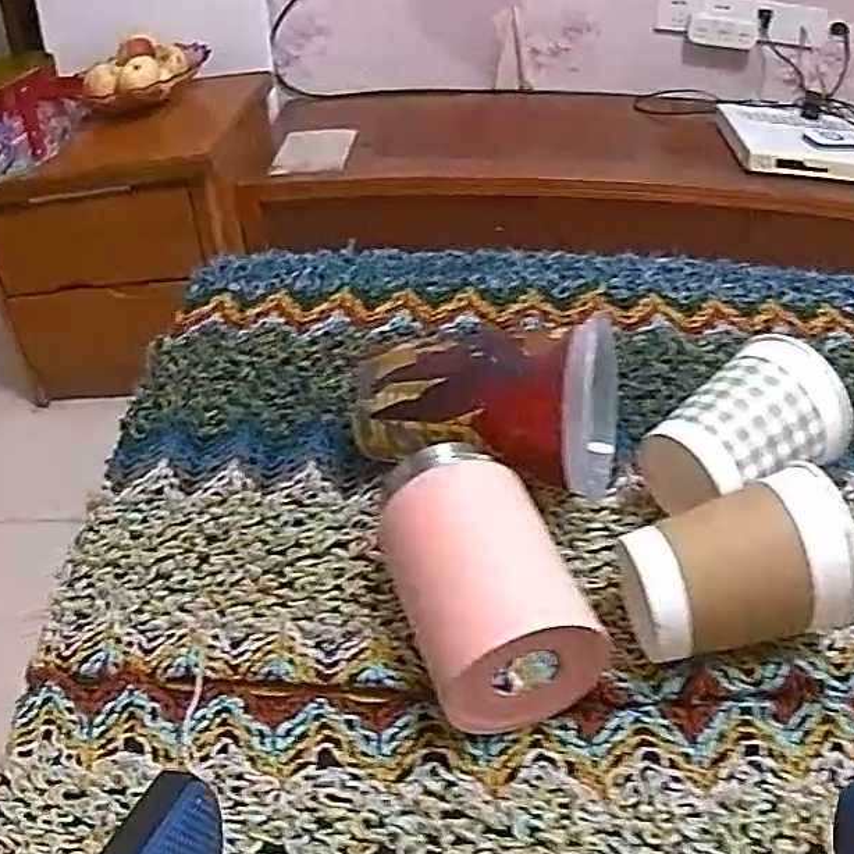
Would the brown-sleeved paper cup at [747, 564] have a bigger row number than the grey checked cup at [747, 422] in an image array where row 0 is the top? yes
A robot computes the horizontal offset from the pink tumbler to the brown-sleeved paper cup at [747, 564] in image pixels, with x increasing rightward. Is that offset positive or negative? positive
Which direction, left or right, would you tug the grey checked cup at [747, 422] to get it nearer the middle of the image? left
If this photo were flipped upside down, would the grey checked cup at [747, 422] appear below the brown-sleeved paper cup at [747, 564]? yes
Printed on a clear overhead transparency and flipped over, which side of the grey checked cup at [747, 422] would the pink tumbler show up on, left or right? right
